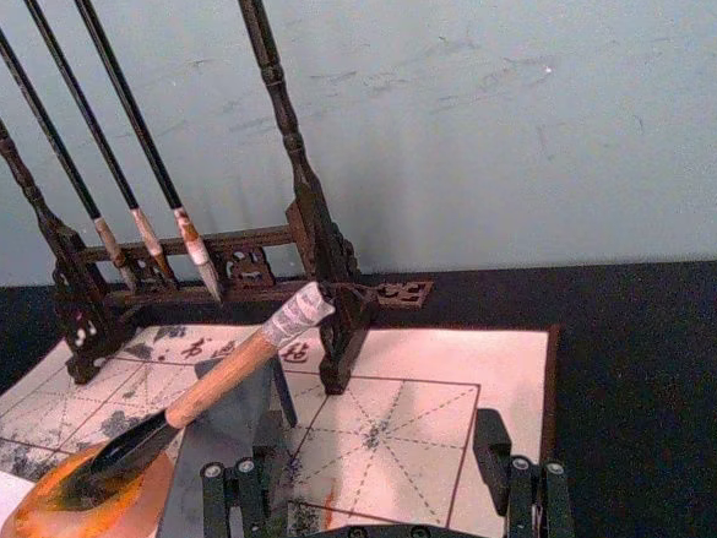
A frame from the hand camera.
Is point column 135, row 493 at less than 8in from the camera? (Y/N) N
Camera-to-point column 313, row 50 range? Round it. 15in
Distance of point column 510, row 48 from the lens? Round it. 13in
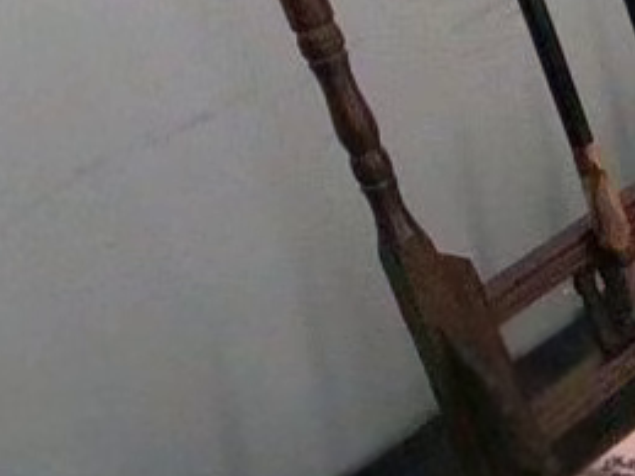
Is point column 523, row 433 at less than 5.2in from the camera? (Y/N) N
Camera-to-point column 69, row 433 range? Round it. 15in
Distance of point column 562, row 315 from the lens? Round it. 16in
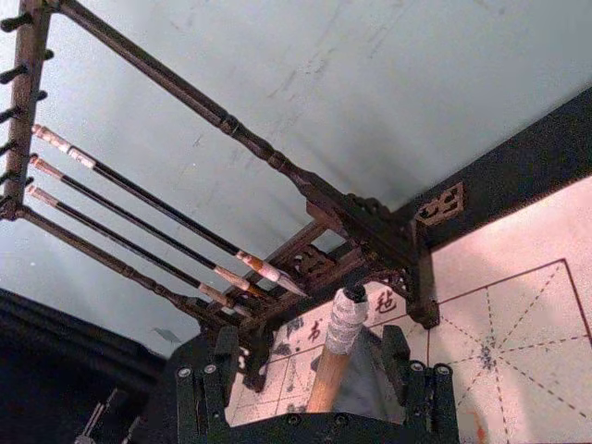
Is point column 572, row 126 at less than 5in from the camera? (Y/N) N
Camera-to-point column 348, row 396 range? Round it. 8in
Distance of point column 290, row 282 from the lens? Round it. 13in
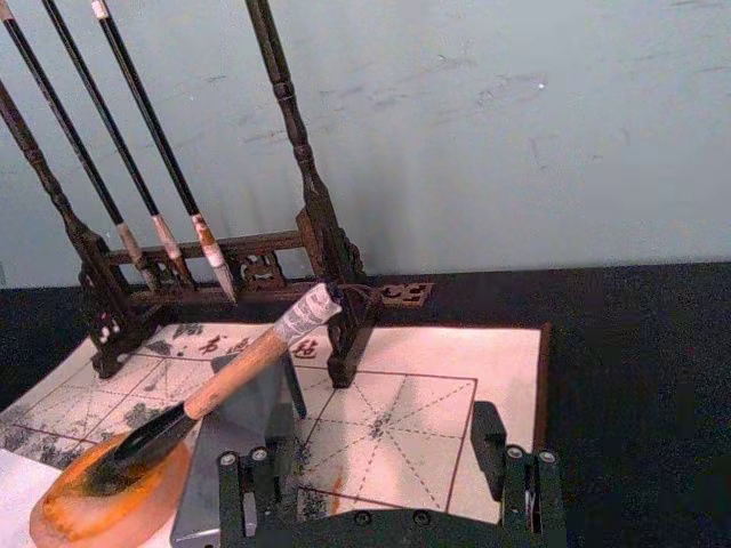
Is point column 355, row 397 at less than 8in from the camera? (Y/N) N
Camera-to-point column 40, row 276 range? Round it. 28in
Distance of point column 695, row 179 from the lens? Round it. 13in
